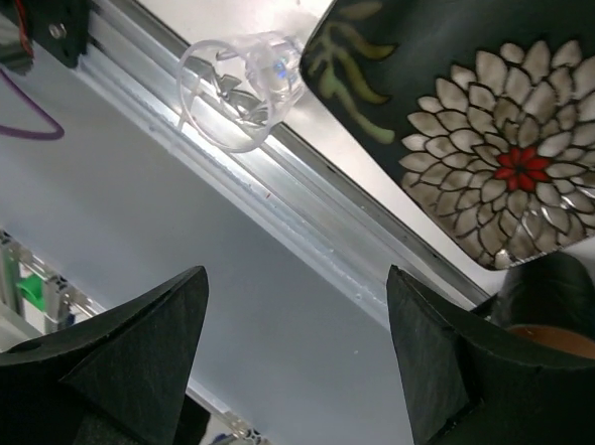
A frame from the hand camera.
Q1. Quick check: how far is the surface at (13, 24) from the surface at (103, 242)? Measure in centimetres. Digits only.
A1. 26.3

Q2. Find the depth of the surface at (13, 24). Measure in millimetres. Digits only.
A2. 361

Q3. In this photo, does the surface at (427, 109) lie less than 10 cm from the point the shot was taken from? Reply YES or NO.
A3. NO

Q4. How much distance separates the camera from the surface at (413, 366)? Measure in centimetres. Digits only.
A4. 11.1

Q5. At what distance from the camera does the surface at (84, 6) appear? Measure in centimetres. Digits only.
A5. 31.8

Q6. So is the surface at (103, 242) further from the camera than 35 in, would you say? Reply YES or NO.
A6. NO

